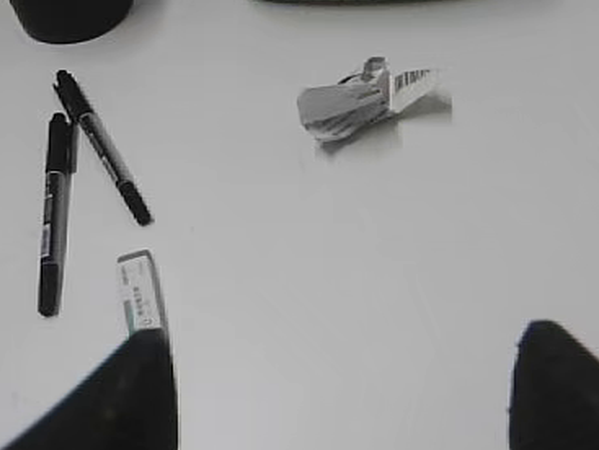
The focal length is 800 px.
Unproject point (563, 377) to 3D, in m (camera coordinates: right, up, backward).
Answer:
(0.033, -0.019, -0.097)

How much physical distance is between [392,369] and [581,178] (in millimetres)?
145

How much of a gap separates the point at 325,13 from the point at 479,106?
0.415ft

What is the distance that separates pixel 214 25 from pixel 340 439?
0.952 feet

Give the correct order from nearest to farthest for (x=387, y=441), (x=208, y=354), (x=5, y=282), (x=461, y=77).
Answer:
1. (x=387, y=441)
2. (x=208, y=354)
3. (x=5, y=282)
4. (x=461, y=77)

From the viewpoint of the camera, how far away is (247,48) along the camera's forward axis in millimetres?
498

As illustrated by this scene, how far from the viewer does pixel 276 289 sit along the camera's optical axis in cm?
38.8

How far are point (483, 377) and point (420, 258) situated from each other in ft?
0.226

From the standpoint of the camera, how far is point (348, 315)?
37.4 centimetres

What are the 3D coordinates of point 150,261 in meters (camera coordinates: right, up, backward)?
(-0.073, -0.018, -0.402)

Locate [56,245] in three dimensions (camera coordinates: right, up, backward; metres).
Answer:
(-0.123, -0.010, -0.419)

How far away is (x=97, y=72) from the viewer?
50.1 cm

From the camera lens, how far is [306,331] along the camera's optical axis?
37.2cm

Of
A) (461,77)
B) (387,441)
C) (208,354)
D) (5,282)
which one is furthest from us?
(461,77)

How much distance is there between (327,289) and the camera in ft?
1.261

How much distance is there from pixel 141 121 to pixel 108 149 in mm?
30

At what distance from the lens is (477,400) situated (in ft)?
1.116

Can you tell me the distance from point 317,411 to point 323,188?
12.6 centimetres

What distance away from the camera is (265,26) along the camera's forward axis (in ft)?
1.670

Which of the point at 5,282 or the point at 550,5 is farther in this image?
the point at 550,5

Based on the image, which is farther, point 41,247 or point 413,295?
point 41,247

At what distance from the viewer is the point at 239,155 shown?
0.446m

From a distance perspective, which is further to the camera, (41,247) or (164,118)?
(164,118)
